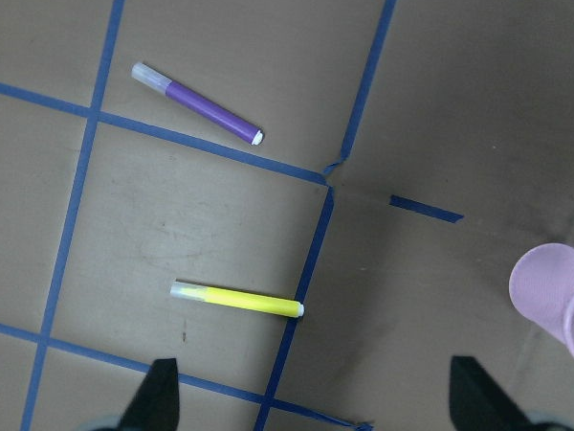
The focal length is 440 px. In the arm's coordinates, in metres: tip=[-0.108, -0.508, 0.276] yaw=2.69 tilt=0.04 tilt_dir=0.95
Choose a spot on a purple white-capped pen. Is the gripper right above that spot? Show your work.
Purple white-capped pen: pixel (174, 90)
Going straight down, the gripper lands at: (296, 220)
Gap right in the image ≈ -0.113 m
Gap up in the image ≈ 0.125 m
Image right, in the arm's axes = (cos(yaw), sin(yaw)) = (cos(2.69), sin(2.69)) = (-0.900, 0.436)
Image up, in the arm's axes = (-sin(yaw), cos(yaw)) = (-0.436, -0.900)
Move = gap right × image right + gap up × image up = -0.113 × (-0.900, 0.436) + 0.125 × (-0.436, -0.900) = (0.047, -0.162) m
New position = tip + move = (-0.108, -0.508) + (0.047, -0.162) = (-0.061, -0.670) m
Distance to move = √(0.047² + (-0.162)²) = 0.169 m
Lined up (within 0.02 m)? 0.169 ≥ 0.02, so no
